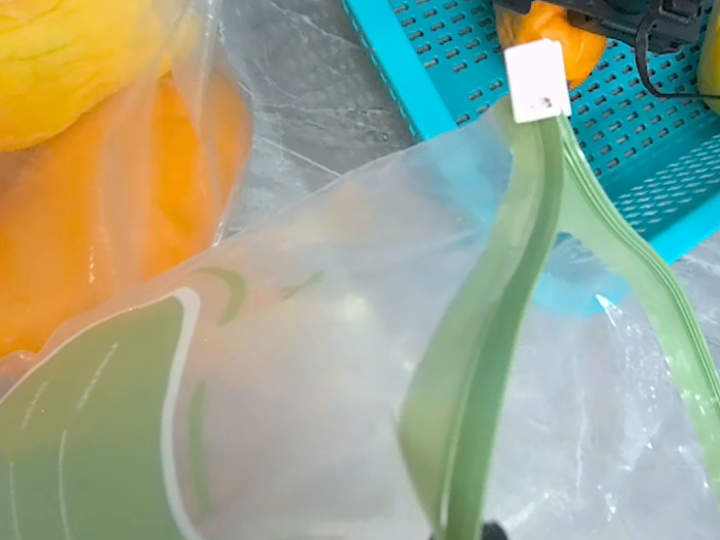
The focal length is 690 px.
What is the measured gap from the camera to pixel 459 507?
88 millimetres

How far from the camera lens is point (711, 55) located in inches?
15.41

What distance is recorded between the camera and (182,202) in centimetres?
28.8

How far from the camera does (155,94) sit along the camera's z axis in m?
0.282

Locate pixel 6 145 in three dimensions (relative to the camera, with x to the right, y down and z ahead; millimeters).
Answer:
(-121, -43, 263)

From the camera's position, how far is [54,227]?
0.265m

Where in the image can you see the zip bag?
[103, 507]

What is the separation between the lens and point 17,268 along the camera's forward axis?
26.0cm

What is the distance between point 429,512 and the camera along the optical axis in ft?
0.295

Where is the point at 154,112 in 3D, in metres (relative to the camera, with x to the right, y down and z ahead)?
(-0.078, -0.059, 0.282)

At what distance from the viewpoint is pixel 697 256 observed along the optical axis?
0.406 m
